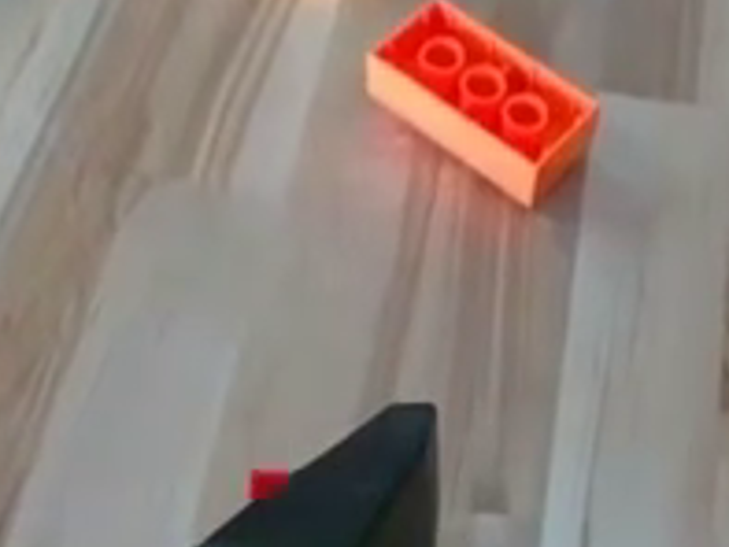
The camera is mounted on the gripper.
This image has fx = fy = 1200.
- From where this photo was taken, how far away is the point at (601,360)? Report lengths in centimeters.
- About 33.4cm from the camera.
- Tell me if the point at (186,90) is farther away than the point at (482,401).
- Yes
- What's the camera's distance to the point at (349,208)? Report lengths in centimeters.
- About 36.4cm.
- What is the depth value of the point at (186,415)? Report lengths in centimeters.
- Approximately 33.2cm.
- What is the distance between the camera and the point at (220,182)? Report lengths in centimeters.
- Maybe 37.0cm.
